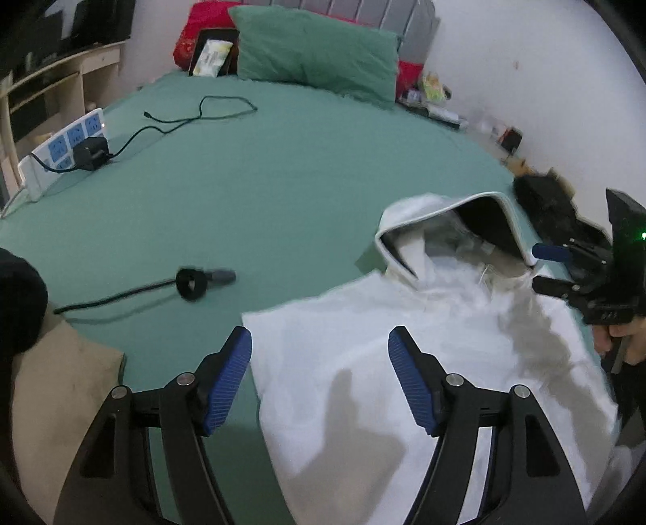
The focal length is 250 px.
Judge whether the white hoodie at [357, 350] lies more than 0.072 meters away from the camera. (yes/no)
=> yes
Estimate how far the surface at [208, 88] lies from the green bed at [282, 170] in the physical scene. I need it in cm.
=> 55
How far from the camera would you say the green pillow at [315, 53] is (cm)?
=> 65
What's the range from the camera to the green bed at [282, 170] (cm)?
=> 31
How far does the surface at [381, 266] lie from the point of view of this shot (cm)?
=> 24
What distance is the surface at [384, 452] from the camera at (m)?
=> 0.13
